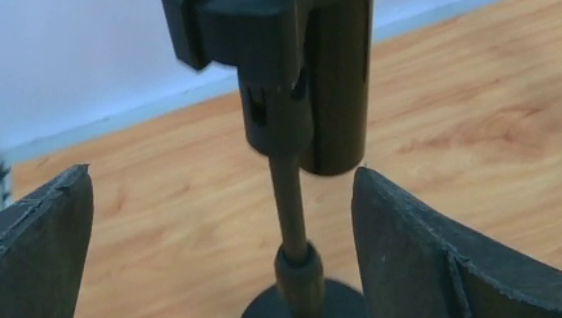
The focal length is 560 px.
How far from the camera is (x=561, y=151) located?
18.49 inches

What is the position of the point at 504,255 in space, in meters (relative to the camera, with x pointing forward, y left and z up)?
(0.097, -0.036, -0.016)

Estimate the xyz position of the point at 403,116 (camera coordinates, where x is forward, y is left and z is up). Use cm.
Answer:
(50.7, -10.7, 3.8)

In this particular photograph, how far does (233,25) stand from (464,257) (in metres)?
0.08

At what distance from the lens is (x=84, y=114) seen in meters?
0.54

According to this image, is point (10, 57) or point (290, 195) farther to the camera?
point (10, 57)

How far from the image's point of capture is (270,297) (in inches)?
15.76

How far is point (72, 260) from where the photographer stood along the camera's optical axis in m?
0.13

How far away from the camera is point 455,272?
0.293 feet

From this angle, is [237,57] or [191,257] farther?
[191,257]

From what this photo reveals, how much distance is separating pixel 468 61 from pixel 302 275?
0.34m

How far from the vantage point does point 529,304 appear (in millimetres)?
70

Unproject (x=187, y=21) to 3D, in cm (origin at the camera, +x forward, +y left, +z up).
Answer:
(14.2, 2.5, 3.6)

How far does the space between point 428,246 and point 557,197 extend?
1.291 ft

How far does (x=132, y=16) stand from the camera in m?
0.48

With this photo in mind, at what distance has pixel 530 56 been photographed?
1.754ft

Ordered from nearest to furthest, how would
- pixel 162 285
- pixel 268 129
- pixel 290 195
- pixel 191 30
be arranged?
pixel 191 30
pixel 268 129
pixel 290 195
pixel 162 285

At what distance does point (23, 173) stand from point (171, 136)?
145 millimetres

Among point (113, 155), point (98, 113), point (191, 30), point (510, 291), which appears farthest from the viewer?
point (98, 113)

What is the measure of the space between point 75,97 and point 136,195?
0.12m

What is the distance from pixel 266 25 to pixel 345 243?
321mm

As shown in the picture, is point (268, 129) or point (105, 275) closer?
point (268, 129)

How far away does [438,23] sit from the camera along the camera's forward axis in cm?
57.4
